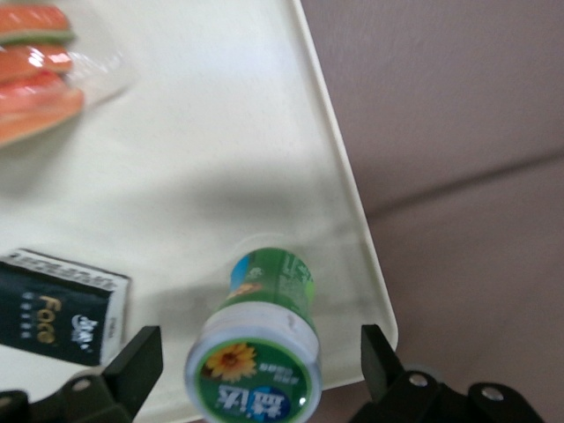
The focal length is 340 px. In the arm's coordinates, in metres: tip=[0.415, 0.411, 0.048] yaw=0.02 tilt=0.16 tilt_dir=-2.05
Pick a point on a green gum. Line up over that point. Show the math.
Green gum: at (261, 348)
Going straight down, the gripper lands at: (264, 328)
Offset right in the image ≈ 0.003 m
Offset up in the image ≈ 0.011 m (as if seen from straight overhead; perspective puts the point's pixel below the landing spot)
Image right, in the arm's axes = (cos(yaw), sin(yaw)) = (cos(0.02), sin(0.02)) = (1.000, 0.020)
Image up, in the arm's axes = (-sin(yaw), cos(yaw)) = (-0.020, 1.000)
Move = offset right · image right + offset up · image up = 0.003 · (1.000, 0.020) + 0.011 · (-0.020, 1.000) = (0.003, 0.011) m
Goal = tip + move = (0.415, 0.411) + (0.003, 0.011) = (0.418, 0.422) m
Distance to move = √(0.003² + 0.011²) = 0.011 m
Lined up to begin with (within 0.02 m)? 0.011 < 0.02, so yes
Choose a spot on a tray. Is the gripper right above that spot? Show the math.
Tray: at (264, 132)
Going straight down, the gripper lands at: (264, 328)
Offset right in the image ≈ -0.004 m
Offset up in the image ≈ 0.085 m
Image right, in the arm's axes = (cos(yaw), sin(yaw)) = (cos(0.02), sin(0.02)) = (1.000, 0.020)
Image up, in the arm's axes = (-sin(yaw), cos(yaw)) = (-0.020, 1.000)
Move = offset right · image right + offset up · image up = -0.004 · (1.000, 0.020) + 0.085 · (-0.020, 1.000) = (-0.006, 0.085) m
Goal = tip + move = (0.415, 0.411) + (-0.006, 0.085) = (0.409, 0.496) m
Distance to move = √((-0.006)² + 0.085²) = 0.085 m
Lined up (within 0.02 m)? 0.085 ≥ 0.02, so no
